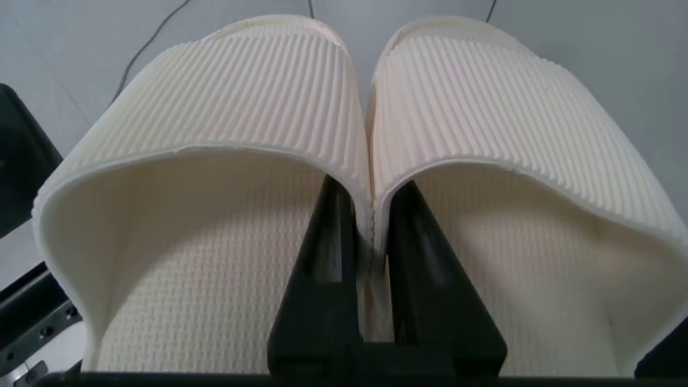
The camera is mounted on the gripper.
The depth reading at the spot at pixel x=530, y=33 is 0.382 m.
